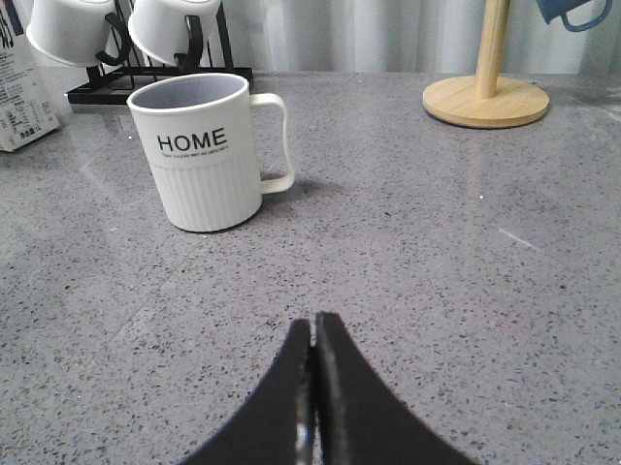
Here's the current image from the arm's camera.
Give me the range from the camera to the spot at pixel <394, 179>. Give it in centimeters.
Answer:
39.3 cm
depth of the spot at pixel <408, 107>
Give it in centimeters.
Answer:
53.8 cm
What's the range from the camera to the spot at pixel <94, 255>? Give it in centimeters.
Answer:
33.3 cm
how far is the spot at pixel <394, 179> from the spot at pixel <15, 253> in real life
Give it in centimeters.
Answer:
29.1 cm
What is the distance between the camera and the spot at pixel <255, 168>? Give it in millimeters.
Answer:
348 mm
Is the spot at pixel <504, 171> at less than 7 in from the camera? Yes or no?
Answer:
no
